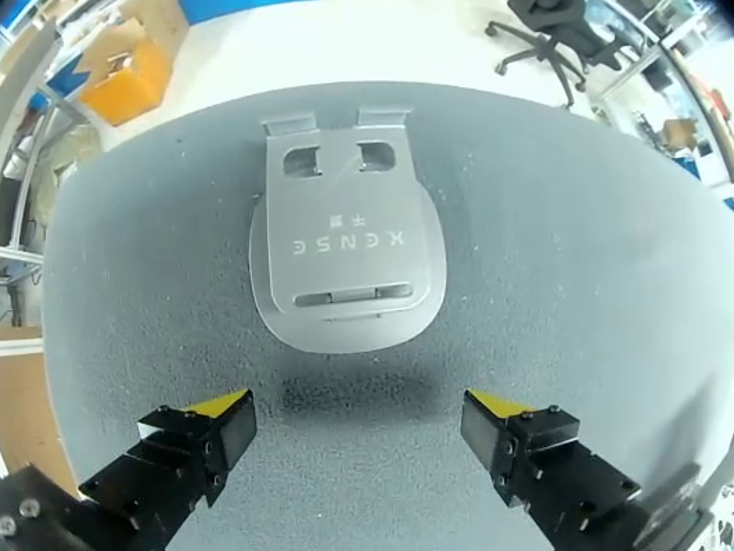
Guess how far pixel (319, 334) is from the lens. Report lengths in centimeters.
About 12.1 centimeters from the camera.
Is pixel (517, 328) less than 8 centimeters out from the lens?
No
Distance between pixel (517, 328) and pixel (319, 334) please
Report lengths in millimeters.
roughly 95 millimeters
